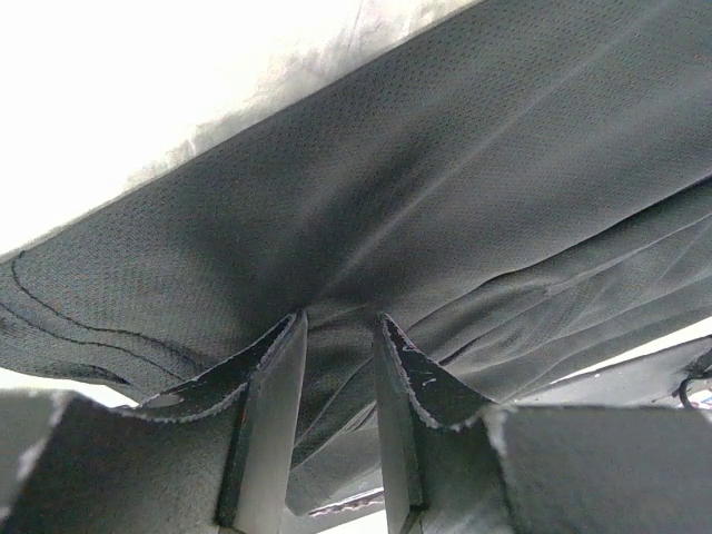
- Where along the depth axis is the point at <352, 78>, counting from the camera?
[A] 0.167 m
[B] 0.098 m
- [B]
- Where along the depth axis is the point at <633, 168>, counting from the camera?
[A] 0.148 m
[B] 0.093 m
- [A]
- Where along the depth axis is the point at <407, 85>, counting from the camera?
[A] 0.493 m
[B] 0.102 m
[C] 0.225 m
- [B]
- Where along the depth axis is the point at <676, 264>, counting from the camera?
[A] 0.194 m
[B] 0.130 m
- [A]
